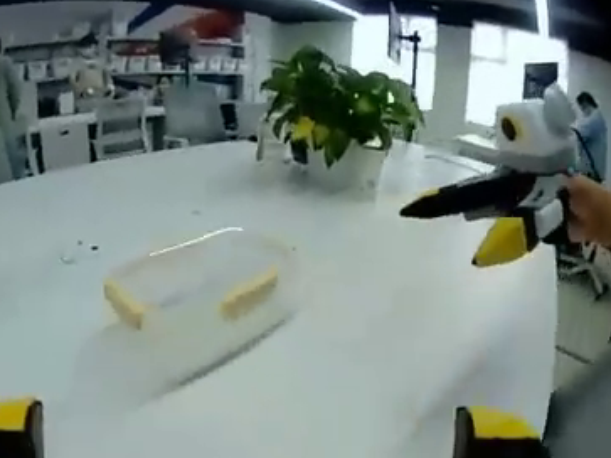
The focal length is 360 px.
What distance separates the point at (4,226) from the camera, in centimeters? 49.0 cm
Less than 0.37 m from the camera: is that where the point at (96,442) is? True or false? true
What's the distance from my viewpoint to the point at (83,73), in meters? 3.389 m
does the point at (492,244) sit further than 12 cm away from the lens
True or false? true
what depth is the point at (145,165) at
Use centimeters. 94.5 cm
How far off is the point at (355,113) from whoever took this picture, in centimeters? 74.8 cm
